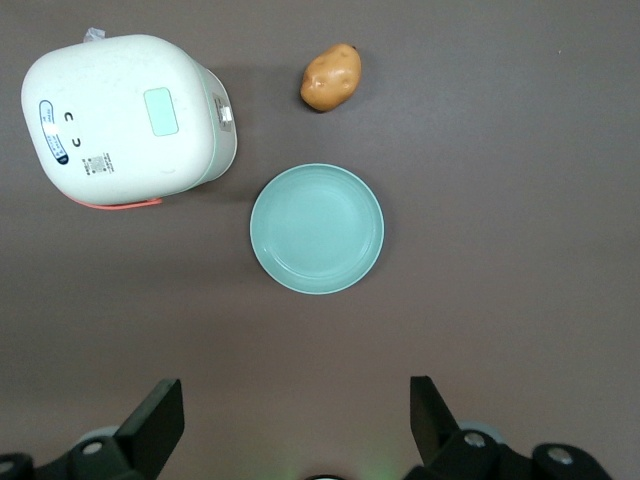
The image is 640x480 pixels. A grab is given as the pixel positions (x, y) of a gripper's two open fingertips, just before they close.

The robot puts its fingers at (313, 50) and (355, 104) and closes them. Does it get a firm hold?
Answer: Yes

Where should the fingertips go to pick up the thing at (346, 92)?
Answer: [[313, 51], [349, 107]]

